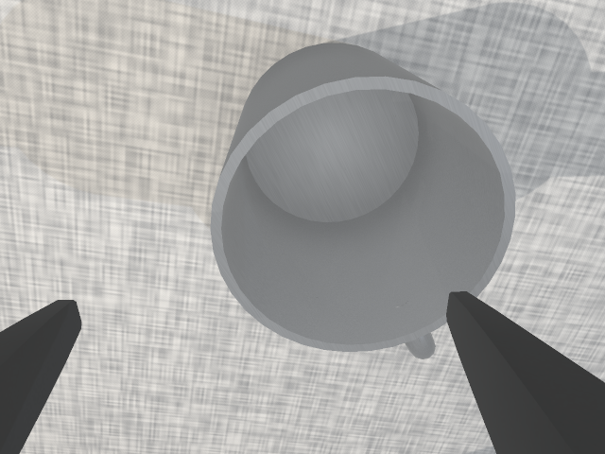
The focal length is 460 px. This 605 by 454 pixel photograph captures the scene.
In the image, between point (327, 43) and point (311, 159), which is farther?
point (311, 159)

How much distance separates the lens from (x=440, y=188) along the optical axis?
7.09 inches

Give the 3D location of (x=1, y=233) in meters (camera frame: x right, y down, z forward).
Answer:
(-0.148, 0.003, 0.227)

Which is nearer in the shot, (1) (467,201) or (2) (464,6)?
(1) (467,201)

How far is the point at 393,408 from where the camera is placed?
292mm

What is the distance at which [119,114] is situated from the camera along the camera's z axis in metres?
0.204

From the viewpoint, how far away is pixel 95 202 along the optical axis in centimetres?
22.2

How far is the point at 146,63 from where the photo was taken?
195 millimetres

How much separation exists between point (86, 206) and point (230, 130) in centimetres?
8.0

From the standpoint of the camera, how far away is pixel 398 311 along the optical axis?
15.7 centimetres

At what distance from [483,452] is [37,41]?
0.350 metres

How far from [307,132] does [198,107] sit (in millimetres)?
49

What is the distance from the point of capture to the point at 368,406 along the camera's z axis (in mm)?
290

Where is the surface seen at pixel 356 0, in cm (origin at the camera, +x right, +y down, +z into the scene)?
(2.2, -9.2, 18.7)

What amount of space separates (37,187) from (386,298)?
0.169 meters

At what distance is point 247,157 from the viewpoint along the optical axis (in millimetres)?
211

